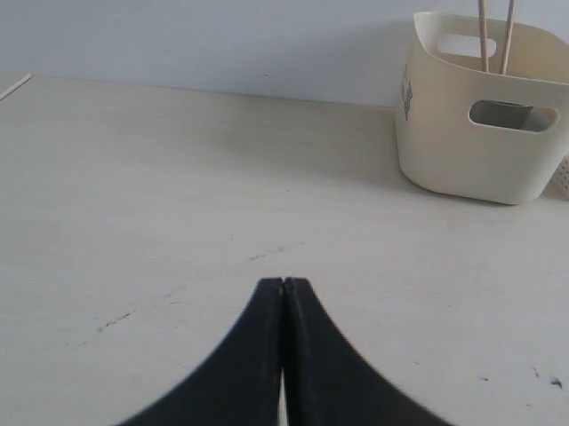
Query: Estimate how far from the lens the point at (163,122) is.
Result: 573 mm, roughly.
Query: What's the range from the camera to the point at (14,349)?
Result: The camera is 293 mm from the point at (14,349).
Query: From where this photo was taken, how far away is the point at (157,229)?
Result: It's about 402 mm away.
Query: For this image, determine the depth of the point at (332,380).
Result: Close to 71 mm.
